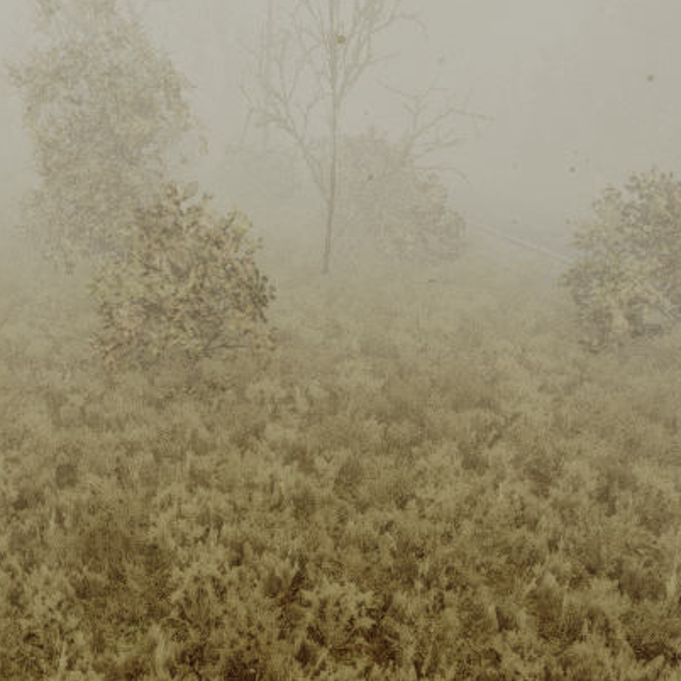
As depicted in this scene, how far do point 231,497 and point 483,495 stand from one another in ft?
8.50

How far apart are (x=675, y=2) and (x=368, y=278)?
27.3 meters

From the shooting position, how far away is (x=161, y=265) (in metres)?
7.12

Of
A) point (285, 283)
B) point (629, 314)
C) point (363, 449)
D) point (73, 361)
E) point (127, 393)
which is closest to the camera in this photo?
point (363, 449)

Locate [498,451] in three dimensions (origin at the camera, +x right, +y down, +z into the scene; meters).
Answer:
(1.83, 1.32, 6.66)

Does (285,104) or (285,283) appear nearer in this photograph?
(285,104)

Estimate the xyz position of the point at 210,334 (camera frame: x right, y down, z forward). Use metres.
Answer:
(-2.26, -0.10, 9.14)

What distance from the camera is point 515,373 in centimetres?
868

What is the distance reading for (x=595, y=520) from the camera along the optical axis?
541cm

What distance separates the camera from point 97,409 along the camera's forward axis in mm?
6540

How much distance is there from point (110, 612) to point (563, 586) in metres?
3.88

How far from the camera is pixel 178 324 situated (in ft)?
23.5

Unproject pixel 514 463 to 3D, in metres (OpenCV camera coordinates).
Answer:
(2.09, 1.51, 6.93)

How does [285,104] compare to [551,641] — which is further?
[285,104]

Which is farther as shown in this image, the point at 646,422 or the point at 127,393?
the point at 646,422

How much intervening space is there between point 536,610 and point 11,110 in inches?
1164

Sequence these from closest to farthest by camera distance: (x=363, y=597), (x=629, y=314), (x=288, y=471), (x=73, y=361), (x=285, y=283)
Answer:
(x=363, y=597) < (x=288, y=471) < (x=73, y=361) < (x=629, y=314) < (x=285, y=283)

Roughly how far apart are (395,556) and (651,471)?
122 inches

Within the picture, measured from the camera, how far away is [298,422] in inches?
281

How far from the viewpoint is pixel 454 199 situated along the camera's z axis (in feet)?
91.2

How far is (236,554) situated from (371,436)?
256 centimetres
